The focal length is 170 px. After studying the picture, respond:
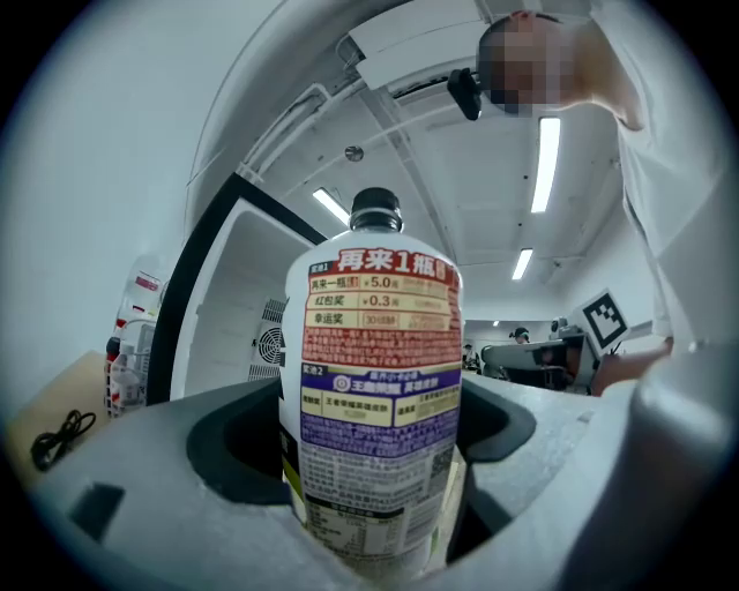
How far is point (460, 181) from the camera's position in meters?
2.203

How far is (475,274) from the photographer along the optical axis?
4.328 meters

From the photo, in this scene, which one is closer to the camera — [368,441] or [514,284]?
[368,441]

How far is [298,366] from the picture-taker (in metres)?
0.060

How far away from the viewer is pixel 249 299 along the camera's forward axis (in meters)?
0.325

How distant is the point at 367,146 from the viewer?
6.864 ft

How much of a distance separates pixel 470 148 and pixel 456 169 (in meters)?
0.368

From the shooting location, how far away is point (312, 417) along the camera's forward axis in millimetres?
54

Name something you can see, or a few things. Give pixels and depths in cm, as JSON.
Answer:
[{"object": "tall drink", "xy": [375, 380], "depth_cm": 5.2}]

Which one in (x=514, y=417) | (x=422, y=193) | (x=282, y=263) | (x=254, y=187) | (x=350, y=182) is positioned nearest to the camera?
(x=514, y=417)

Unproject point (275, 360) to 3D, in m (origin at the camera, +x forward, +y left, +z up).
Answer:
(0.358, 0.218, -0.157)

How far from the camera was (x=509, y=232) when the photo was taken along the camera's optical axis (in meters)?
2.769

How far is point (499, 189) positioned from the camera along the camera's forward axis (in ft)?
6.824

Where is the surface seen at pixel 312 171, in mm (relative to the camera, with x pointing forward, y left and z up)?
(2659, 1029, 2164)

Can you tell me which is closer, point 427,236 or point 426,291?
point 426,291

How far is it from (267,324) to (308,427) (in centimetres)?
36.3

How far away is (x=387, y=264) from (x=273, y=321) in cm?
38.7

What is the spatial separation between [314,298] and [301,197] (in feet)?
13.574
